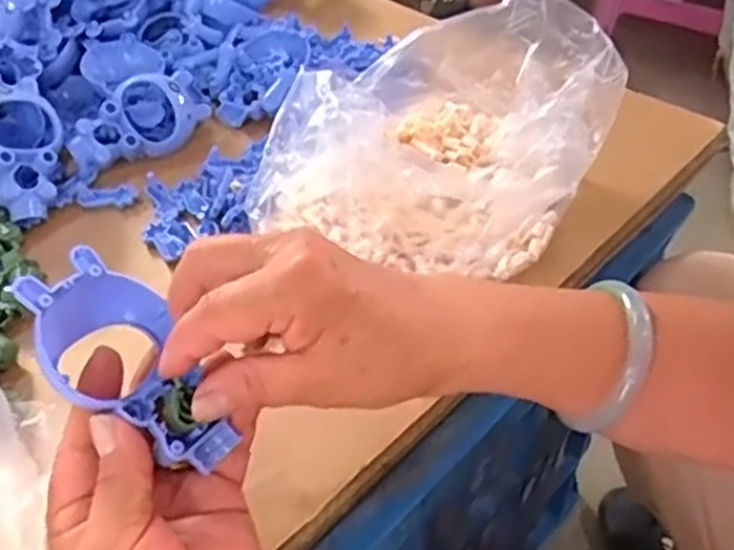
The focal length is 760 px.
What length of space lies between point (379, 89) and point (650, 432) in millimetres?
275

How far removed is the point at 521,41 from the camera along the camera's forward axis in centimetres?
49.0

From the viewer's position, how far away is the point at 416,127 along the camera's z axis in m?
0.539

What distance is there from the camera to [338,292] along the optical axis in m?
0.279

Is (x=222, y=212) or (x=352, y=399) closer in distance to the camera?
(x=352, y=399)

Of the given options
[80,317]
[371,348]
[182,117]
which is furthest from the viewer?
[182,117]

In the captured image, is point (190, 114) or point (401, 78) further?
point (190, 114)

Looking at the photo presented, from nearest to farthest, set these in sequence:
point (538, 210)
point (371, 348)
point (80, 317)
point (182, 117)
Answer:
point (371, 348) < point (80, 317) < point (538, 210) < point (182, 117)

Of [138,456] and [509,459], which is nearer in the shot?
[138,456]

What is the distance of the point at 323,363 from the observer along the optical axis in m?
0.285

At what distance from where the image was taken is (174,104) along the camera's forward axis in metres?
0.549

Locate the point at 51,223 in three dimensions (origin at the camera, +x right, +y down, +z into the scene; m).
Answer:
(-0.213, -0.035, 0.512)

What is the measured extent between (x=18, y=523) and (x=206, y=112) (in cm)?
35.5

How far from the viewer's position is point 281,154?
0.490 meters

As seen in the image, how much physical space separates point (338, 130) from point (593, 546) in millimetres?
572

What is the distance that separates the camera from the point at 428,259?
45.8cm

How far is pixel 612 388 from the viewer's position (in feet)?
1.075

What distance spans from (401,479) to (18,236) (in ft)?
0.973

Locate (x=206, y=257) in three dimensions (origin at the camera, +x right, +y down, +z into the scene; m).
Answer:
(-0.063, -0.007, 0.300)

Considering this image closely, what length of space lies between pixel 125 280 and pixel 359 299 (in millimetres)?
107

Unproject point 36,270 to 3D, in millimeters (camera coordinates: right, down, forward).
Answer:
(-210, -3, 482)

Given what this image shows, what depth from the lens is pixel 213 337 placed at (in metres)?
0.287

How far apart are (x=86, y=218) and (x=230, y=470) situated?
265 millimetres
